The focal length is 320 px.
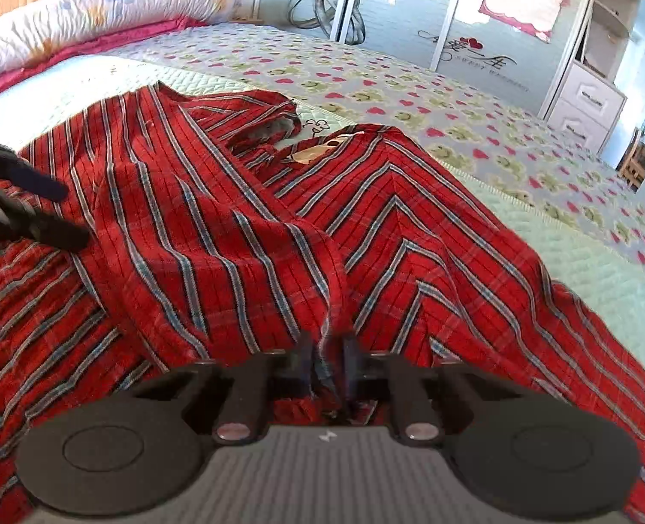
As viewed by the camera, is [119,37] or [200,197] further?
[119,37]

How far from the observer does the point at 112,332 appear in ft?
0.444

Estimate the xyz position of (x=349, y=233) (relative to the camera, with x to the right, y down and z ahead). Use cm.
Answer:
(1.7, -1.8, 20.5)

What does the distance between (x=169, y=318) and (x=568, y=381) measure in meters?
0.229

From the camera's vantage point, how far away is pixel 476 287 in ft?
0.615

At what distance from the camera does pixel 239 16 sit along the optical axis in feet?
3.251

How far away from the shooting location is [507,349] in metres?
0.157

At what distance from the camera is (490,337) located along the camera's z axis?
165mm

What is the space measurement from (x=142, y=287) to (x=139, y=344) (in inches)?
1.08

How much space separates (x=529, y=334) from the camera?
0.561ft

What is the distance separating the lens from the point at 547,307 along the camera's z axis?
0.614 feet

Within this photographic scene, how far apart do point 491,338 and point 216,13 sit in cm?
133.4

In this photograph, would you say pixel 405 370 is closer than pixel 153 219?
Yes

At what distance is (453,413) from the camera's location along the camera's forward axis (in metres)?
0.063

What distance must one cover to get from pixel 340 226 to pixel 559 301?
0.174 m

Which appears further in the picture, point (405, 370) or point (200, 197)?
point (200, 197)

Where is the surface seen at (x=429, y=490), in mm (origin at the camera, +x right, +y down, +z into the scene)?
(17, 37, 40)

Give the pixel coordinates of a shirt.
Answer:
[251,222]
